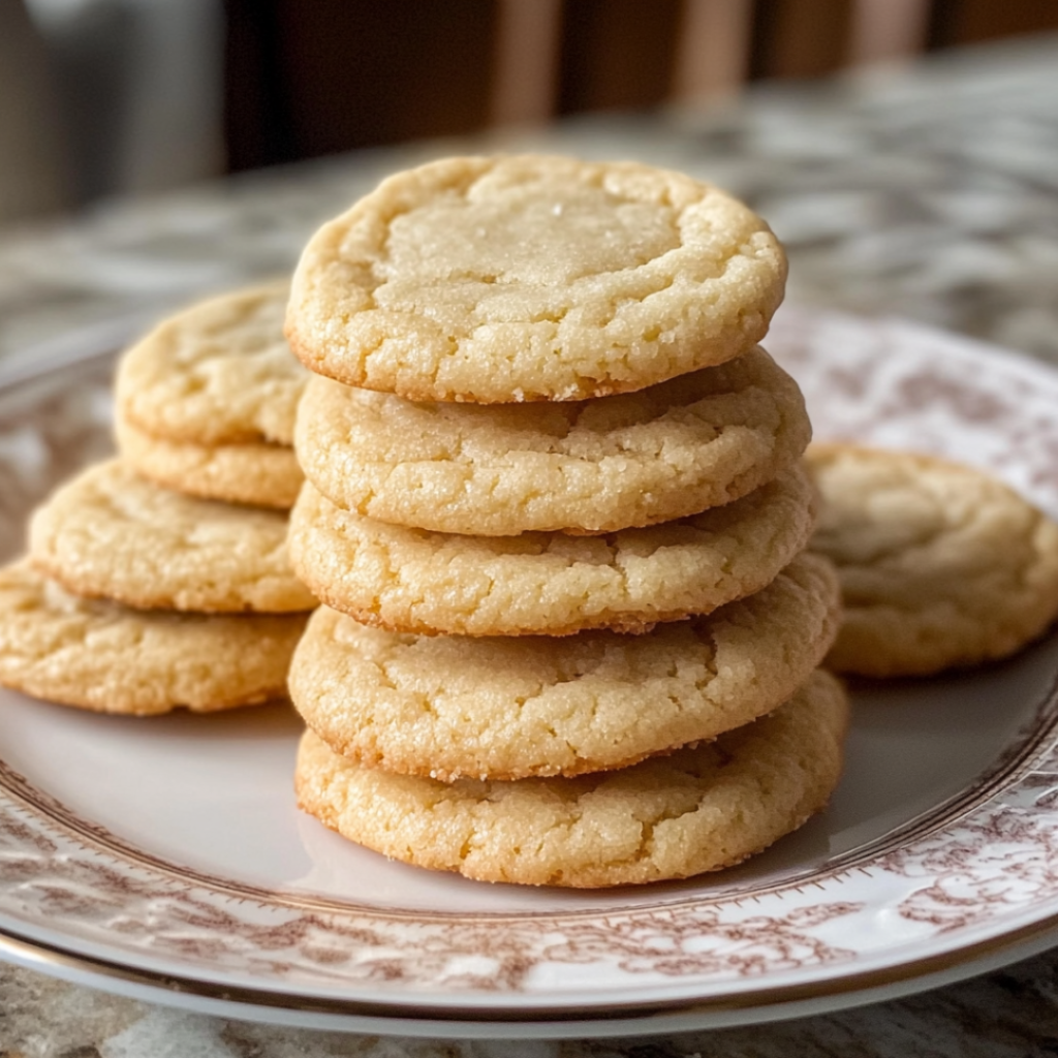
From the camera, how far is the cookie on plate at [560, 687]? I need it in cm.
That's 29.1cm.

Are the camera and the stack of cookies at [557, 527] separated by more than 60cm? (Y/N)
N

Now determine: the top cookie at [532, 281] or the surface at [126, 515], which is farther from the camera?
The surface at [126, 515], I'd say.

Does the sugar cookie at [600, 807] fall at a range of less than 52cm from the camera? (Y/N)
Y

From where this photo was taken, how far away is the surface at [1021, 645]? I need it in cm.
Roughly 35.5cm.

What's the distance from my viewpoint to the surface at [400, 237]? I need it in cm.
Estimated at 31.2cm.

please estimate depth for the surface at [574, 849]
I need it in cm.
It's roughly 29.1cm from the lens.

